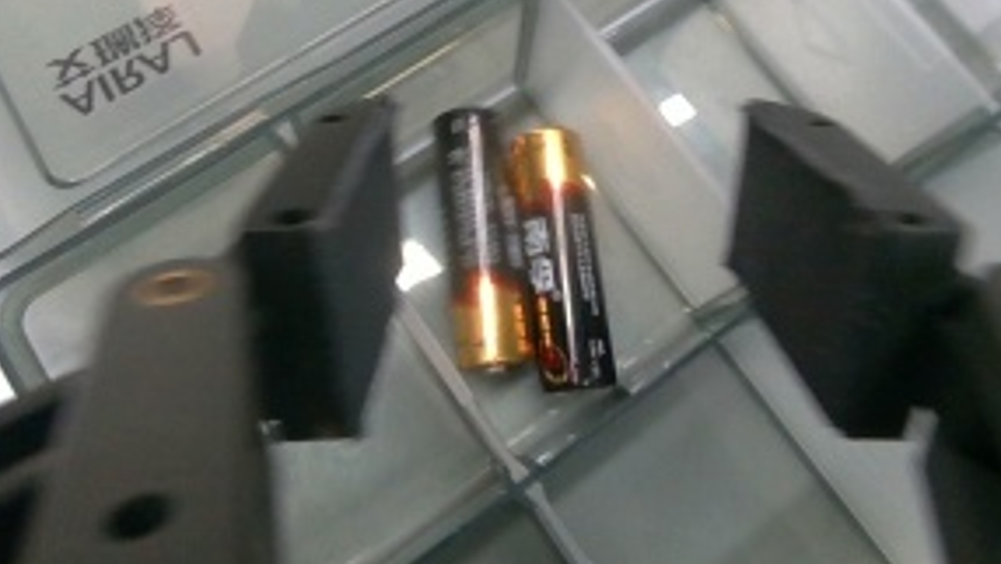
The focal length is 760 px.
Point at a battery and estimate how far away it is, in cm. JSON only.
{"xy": [547, 176], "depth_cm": 14.0}
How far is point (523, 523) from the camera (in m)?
0.14
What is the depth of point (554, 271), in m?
0.14
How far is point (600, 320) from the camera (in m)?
0.14
